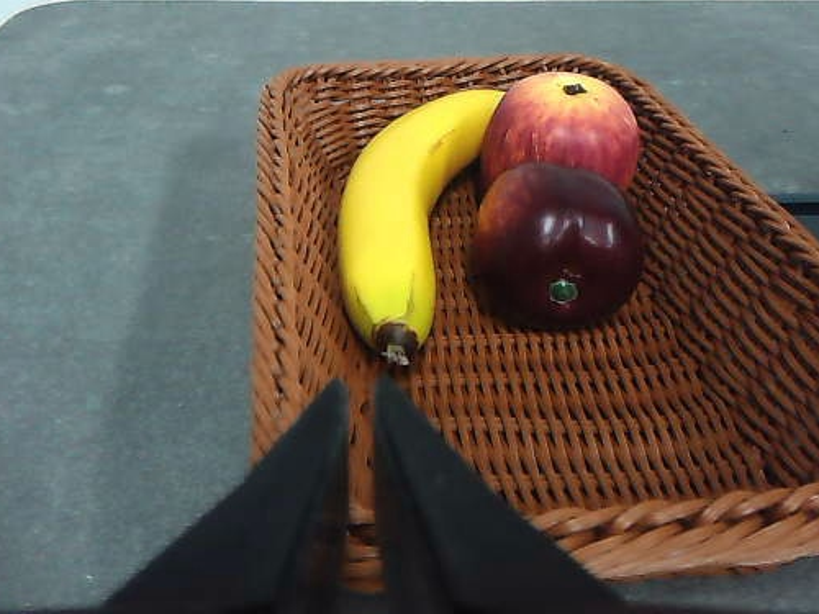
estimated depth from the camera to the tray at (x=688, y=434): 25.9 centimetres.
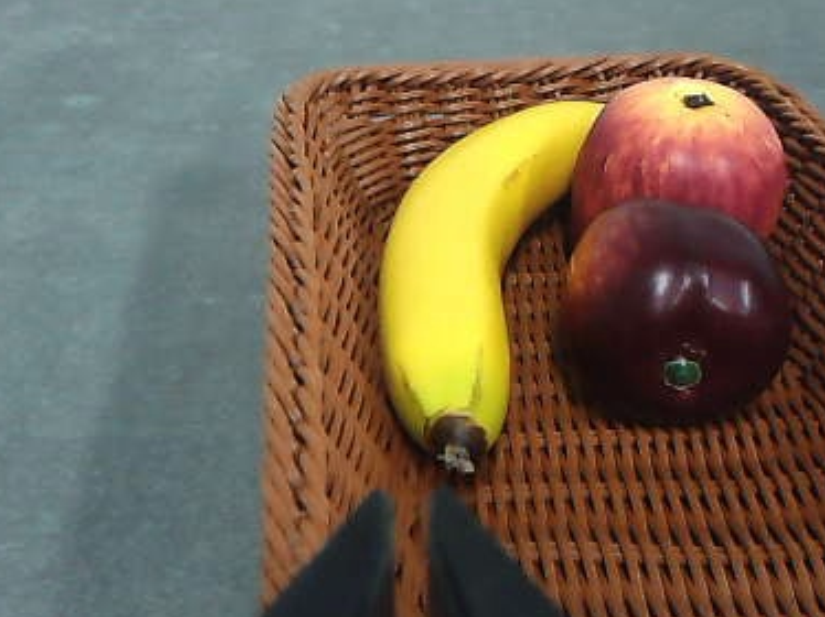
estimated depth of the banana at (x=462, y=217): 32.0 centimetres.
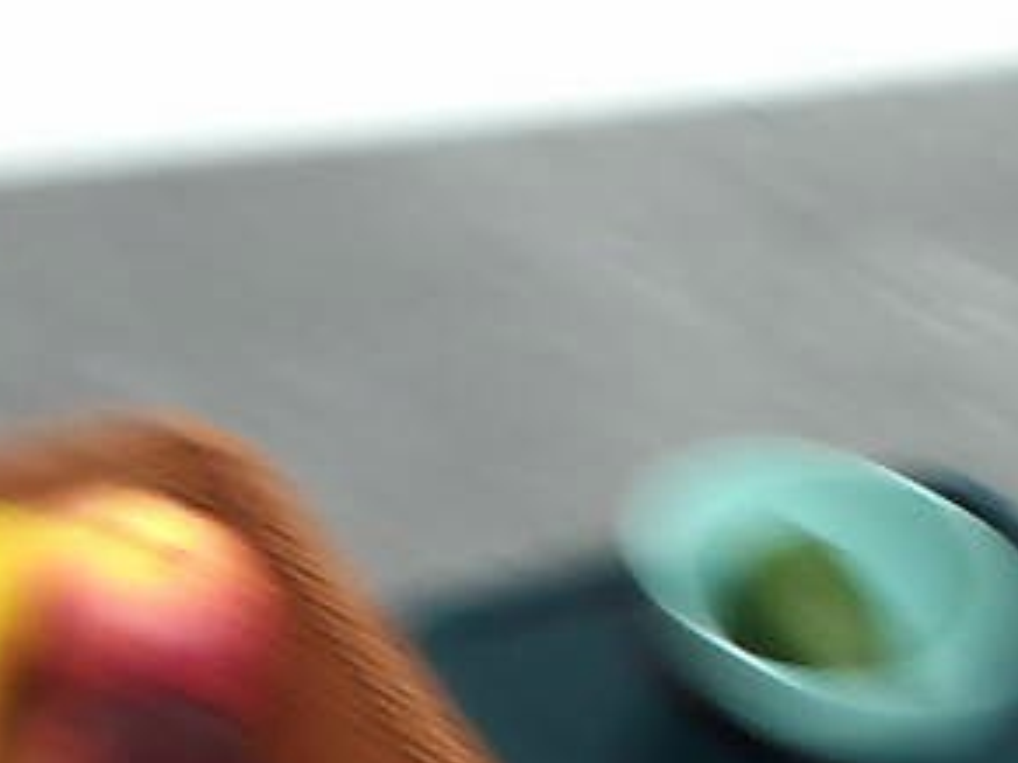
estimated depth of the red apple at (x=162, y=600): 45.4 centimetres.
